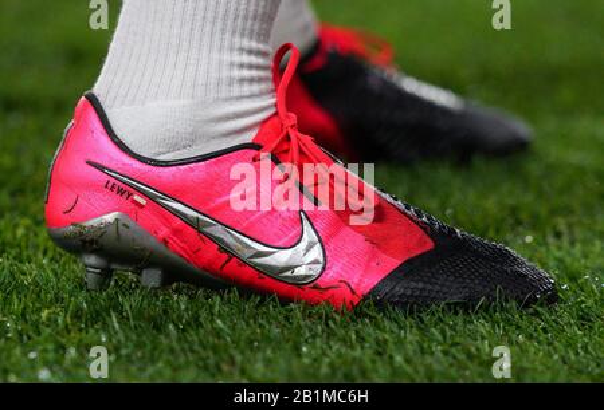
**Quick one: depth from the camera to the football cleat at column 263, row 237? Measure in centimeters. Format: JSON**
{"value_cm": 87.0}

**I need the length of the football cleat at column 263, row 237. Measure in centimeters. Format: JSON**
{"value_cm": 29.0}

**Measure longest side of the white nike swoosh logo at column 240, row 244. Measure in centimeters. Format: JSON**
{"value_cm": 14.5}

